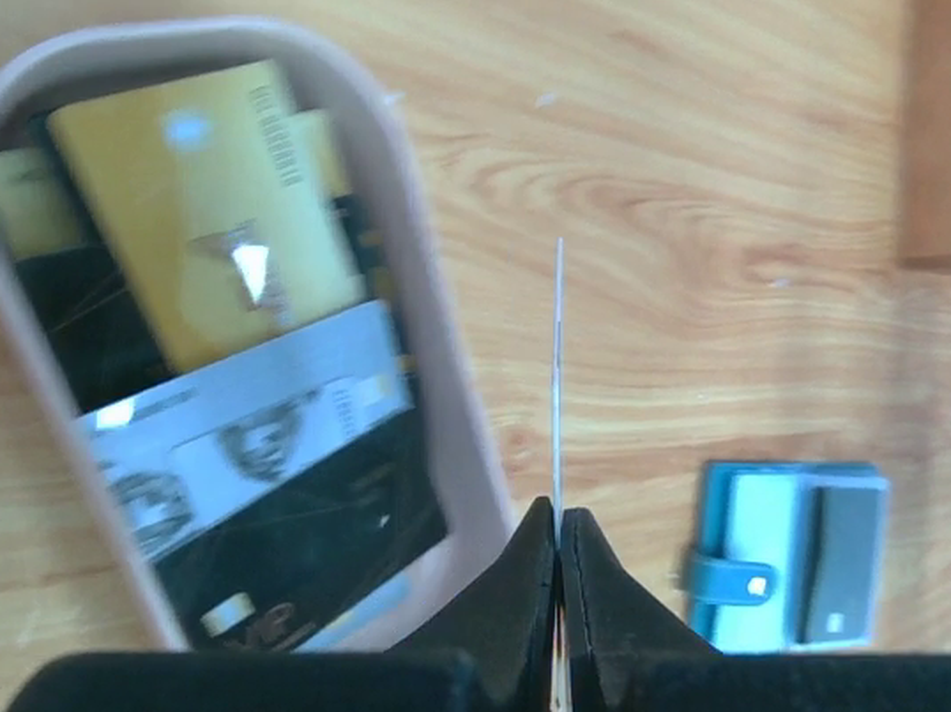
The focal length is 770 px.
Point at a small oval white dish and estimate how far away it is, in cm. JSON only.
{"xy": [426, 345], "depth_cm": 25.7}
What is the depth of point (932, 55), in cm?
44.1
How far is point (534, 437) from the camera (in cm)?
29.9
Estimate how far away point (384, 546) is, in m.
0.245
